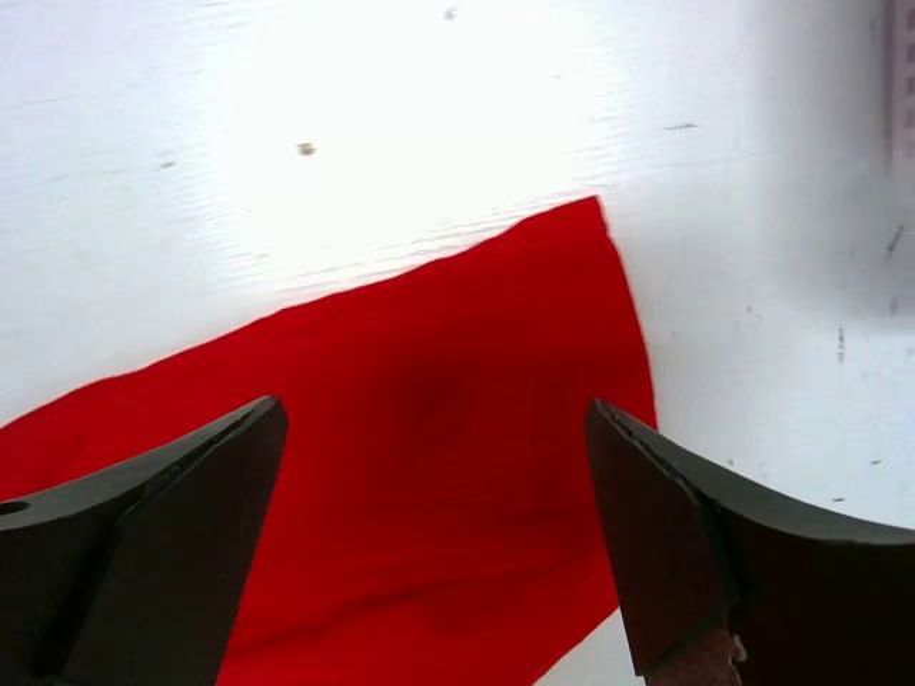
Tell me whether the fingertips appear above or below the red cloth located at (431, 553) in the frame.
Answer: above
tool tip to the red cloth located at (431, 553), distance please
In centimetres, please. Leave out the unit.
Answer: 12
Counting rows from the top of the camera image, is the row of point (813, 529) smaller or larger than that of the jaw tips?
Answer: larger
